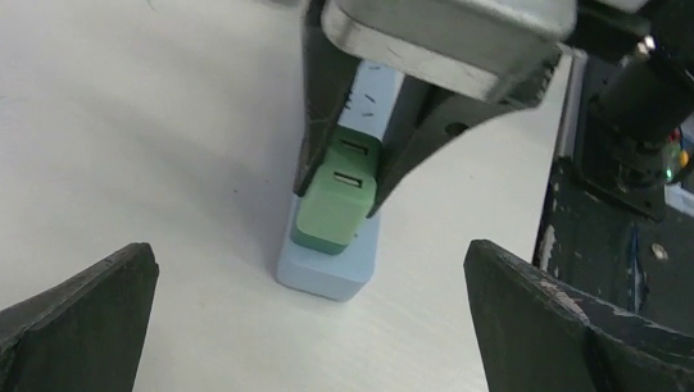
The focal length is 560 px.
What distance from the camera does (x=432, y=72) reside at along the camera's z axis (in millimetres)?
113

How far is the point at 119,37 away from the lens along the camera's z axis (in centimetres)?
34.7

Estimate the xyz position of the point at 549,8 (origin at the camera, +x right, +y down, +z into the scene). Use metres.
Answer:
(0.035, -0.033, 0.097)

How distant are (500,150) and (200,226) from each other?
8.99 inches

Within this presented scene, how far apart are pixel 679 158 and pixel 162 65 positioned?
0.417m

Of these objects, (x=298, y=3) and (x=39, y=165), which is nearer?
(x=39, y=165)

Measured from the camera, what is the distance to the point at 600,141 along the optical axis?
0.437 m

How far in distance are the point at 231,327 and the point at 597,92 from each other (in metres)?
0.372

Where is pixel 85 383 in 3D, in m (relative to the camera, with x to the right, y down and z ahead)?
(-0.049, 0.035, 0.101)

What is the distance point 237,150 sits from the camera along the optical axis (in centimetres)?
32.1

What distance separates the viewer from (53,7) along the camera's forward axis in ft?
1.131

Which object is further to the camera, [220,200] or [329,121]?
[220,200]

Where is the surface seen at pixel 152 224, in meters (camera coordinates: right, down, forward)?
(-0.098, 0.014, 0.272)

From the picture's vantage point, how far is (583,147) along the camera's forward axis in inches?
16.80

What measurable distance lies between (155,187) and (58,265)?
0.209 ft

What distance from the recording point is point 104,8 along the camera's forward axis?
1.182ft

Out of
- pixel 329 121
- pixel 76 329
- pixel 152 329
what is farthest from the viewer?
pixel 152 329

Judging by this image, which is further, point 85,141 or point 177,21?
point 177,21

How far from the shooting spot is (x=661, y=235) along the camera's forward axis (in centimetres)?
39.9

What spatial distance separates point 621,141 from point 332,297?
0.290m

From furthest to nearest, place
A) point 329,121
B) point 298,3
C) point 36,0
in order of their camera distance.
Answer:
point 298,3 → point 36,0 → point 329,121

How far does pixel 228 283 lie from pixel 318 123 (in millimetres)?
102

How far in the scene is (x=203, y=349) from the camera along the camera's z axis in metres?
0.243
